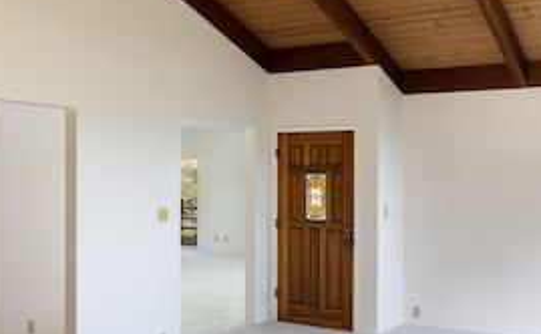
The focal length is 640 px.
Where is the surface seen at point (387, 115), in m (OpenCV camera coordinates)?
(1.20, -0.52, 6.33)

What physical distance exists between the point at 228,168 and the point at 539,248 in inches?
295

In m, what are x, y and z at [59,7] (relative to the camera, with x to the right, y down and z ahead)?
(-1.52, -1.17, 4.81)

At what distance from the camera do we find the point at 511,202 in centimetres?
601

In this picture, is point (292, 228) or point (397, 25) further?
point (292, 228)

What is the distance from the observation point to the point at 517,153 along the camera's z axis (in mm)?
5987

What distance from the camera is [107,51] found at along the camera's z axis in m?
5.15

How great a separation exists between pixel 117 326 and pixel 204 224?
7.63m

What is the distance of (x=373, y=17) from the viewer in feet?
18.8

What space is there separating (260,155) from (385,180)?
1383 millimetres

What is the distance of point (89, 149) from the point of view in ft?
16.5

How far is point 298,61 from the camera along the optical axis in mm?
6631

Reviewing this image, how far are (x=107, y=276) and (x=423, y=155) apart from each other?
334 centimetres

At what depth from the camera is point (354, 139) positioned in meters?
6.35

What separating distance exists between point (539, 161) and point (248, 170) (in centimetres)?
298

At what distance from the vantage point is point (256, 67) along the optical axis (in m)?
6.72

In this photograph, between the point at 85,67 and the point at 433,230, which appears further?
the point at 433,230

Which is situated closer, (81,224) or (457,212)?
(81,224)

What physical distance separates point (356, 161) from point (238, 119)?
127 cm

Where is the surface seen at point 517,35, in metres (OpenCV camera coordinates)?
(2.22, -1.18, 5.45)

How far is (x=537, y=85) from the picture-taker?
585 centimetres
